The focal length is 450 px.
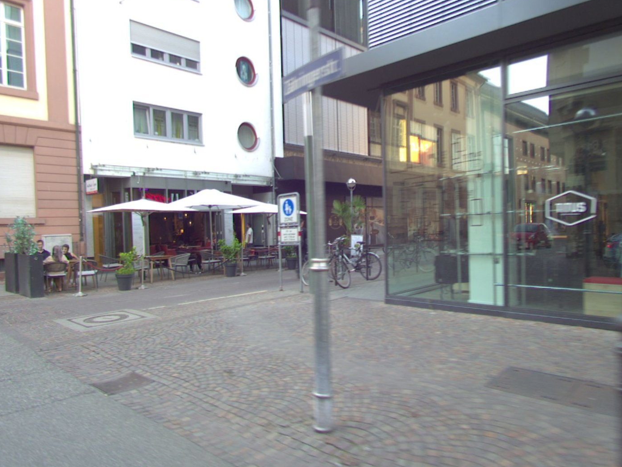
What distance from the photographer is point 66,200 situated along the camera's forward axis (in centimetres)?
1441

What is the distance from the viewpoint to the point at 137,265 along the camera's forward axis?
1253cm

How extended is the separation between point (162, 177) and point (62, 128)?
3.73 m

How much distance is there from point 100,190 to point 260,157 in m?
7.95

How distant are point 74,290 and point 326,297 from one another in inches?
291

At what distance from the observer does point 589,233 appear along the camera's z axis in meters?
9.65

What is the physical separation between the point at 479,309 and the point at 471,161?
231 centimetres

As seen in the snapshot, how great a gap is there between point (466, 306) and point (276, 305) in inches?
133

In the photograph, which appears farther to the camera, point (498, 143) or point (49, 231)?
point (49, 231)

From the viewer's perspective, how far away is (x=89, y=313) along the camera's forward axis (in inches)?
330

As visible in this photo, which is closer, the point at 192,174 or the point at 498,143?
the point at 498,143

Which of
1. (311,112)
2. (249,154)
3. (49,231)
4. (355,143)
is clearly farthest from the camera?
(355,143)

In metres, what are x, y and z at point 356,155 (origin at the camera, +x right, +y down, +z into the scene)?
(2.55, -4.28, 25.37)

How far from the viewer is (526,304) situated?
22.5 ft

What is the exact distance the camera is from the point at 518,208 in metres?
6.84

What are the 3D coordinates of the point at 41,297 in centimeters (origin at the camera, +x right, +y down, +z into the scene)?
(-646, 148, 1065)

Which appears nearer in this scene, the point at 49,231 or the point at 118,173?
the point at 49,231

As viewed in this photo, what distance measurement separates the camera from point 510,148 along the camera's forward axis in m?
6.67

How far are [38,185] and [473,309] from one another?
43.5 ft

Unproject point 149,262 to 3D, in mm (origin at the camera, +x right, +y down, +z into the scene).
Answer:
(-5303, 931, 14604)

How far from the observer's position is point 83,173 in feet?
48.8

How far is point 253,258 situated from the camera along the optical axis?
57.3 feet

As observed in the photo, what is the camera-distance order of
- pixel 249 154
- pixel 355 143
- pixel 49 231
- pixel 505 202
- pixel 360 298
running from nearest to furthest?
1. pixel 505 202
2. pixel 360 298
3. pixel 49 231
4. pixel 249 154
5. pixel 355 143
